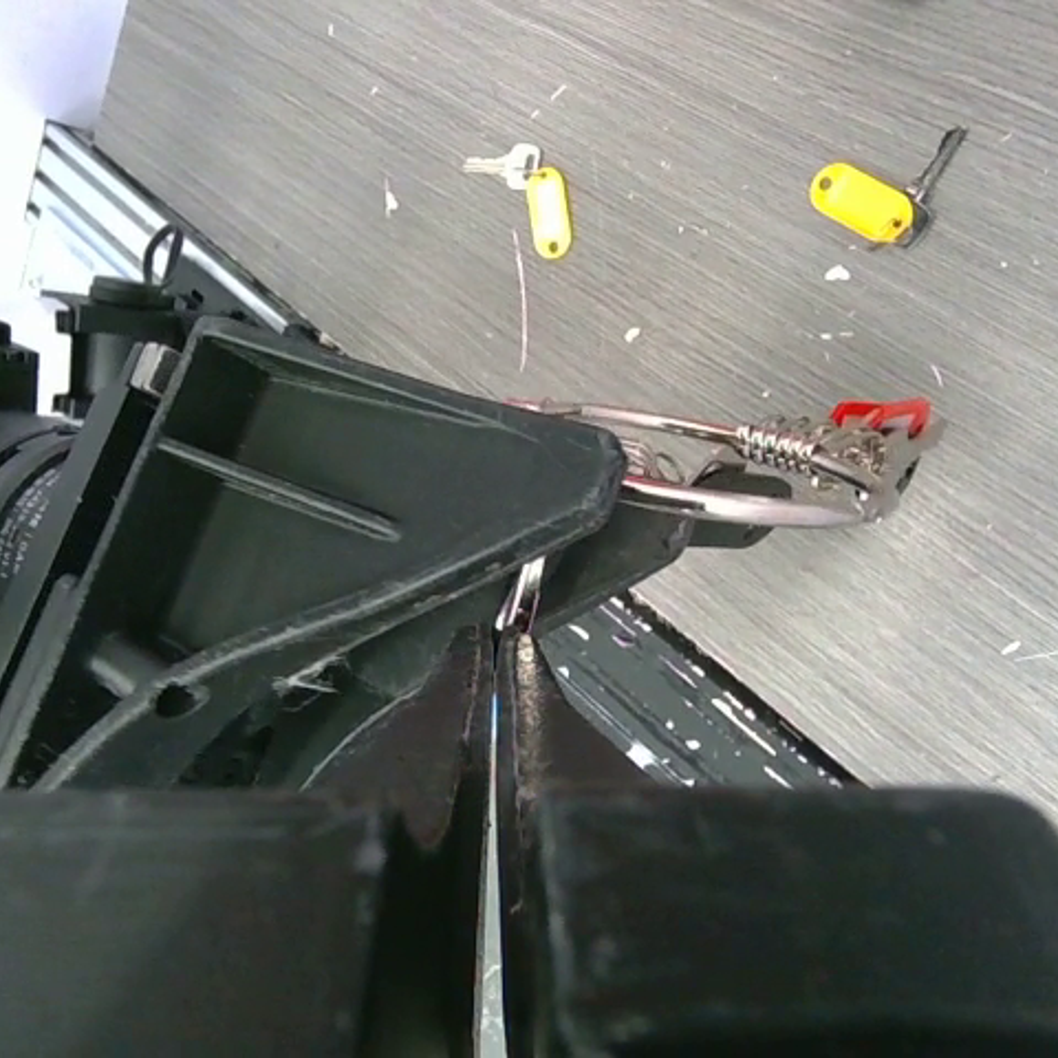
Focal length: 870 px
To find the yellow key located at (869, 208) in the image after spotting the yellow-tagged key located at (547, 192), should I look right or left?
right

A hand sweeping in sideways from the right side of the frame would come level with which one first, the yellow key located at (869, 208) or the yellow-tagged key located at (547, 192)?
the yellow key

